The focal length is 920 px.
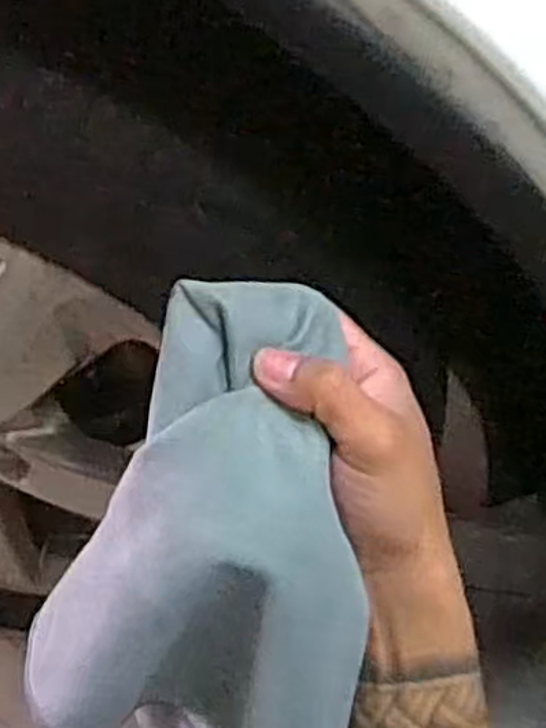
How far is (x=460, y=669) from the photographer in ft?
1.203

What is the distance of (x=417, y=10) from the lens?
1.049 feet

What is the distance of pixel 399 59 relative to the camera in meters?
0.336

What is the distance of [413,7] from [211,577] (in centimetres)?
21.1

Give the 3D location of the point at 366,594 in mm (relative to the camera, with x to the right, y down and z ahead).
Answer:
(36, 90, 365)

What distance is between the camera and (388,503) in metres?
0.350

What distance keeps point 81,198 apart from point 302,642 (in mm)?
250

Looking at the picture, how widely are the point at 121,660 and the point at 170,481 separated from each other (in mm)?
74

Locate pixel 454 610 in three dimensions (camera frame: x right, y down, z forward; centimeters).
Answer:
(6.9, 9.6, 36.7)

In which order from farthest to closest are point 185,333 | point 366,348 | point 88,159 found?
1. point 88,159
2. point 366,348
3. point 185,333

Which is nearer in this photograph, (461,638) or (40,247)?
(461,638)

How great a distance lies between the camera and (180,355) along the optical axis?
34.2 centimetres

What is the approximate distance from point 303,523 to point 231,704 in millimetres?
95

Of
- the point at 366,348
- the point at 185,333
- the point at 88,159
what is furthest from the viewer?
the point at 88,159

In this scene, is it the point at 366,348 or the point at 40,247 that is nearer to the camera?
the point at 366,348

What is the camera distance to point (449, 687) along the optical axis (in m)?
0.366

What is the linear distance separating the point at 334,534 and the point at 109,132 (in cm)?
23.3

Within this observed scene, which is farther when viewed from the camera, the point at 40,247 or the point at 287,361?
the point at 40,247

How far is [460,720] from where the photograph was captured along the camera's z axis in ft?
1.192

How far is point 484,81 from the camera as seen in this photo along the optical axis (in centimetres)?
33.7

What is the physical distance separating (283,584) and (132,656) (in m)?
0.067

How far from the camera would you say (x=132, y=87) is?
446 mm

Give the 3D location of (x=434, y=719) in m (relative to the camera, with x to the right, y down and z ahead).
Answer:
(0.061, 0.137, 0.364)
